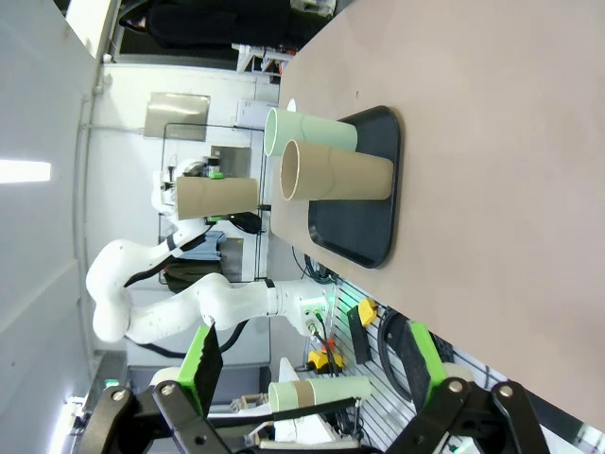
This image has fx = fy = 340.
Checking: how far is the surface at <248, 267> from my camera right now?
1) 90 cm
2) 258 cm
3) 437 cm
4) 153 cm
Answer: 3
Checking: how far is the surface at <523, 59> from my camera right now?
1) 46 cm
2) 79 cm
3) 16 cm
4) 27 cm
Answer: 4
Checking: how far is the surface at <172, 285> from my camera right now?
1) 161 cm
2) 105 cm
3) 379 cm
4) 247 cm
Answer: 3
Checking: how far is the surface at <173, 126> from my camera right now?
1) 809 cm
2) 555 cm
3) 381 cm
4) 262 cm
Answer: 3
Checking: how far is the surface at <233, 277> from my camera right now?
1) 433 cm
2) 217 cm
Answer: 1
